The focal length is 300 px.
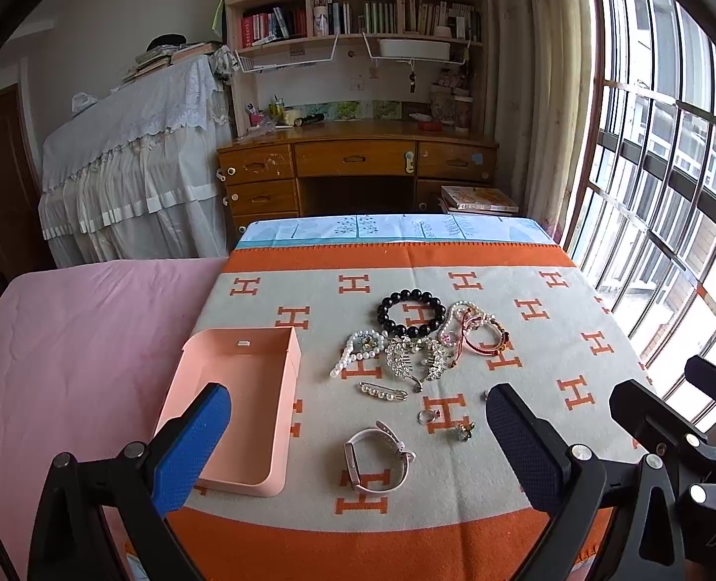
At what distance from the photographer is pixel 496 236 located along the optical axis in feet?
1.85

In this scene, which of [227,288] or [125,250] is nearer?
[227,288]

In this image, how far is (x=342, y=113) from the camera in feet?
4.82

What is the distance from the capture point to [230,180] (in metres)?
1.19

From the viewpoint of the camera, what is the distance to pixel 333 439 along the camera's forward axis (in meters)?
0.27

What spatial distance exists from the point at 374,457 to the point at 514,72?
128.3cm

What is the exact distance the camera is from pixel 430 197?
121.1cm

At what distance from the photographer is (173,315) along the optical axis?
59.9 cm

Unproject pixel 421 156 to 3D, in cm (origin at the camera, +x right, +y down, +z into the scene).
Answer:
(25.0, -53.3, 110.5)

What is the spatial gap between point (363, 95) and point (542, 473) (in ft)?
5.69

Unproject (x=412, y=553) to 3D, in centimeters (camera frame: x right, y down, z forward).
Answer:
(4.6, 21.8, 17.9)

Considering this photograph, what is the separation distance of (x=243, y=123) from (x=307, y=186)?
0.52 m

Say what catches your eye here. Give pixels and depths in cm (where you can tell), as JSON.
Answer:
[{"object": "white watch", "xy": [375, 457], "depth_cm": 25.5}, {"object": "earring", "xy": [464, 430], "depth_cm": 25.9}, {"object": "pearl bracelet", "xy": [357, 351]}, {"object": "wooden desk", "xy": [357, 164], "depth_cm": 114.7}, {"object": "orange-and-grey blanket", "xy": [545, 341], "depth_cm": 34.9}, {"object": "pearl pin", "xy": [383, 392], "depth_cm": 30.7}]

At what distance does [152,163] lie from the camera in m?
1.04

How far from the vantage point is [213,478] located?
0.23m

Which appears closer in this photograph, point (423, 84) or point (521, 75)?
point (521, 75)

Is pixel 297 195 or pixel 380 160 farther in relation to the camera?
pixel 297 195

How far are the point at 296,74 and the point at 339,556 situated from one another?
1.82 metres
